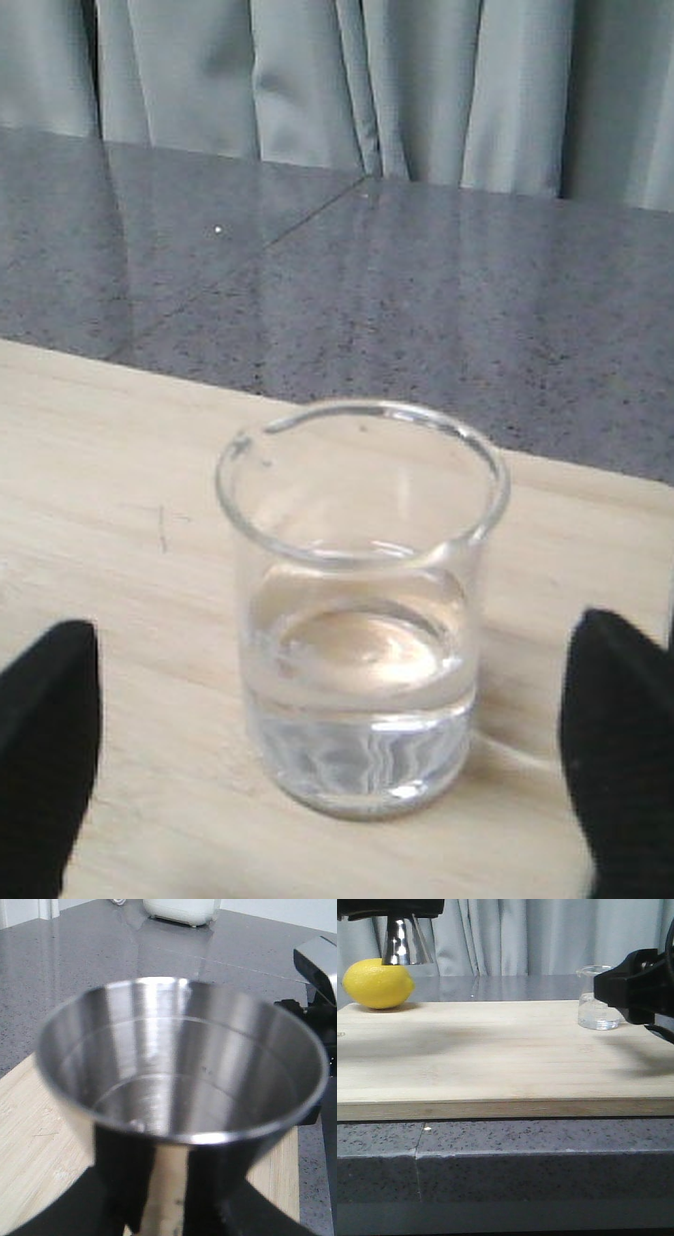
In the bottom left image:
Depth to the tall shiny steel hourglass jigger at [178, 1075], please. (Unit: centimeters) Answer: 12 cm
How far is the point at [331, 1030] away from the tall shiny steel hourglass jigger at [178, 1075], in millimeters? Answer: 222 mm
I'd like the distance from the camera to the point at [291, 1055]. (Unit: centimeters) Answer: 9 cm
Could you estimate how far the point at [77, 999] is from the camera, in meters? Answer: 0.09 m
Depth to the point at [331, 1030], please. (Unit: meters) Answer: 0.29 m
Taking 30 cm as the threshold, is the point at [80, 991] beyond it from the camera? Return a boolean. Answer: true
